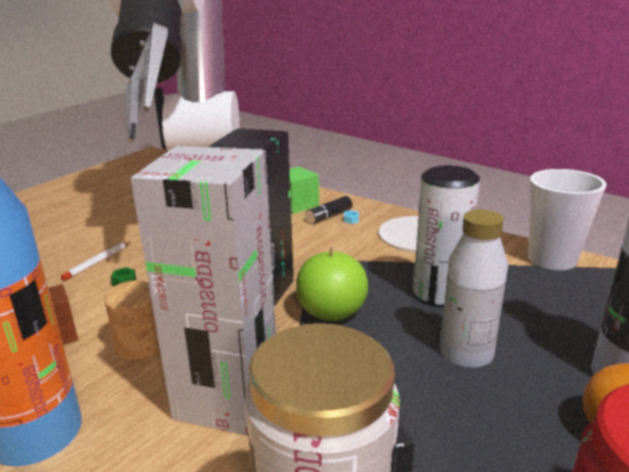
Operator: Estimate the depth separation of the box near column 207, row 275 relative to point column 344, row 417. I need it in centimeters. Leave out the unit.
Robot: 13.0
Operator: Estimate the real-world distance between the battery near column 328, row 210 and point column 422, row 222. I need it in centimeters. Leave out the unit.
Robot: 23.3
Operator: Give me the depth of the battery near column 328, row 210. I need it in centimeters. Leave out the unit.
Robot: 79.3
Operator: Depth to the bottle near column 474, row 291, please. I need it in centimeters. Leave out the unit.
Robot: 48.6
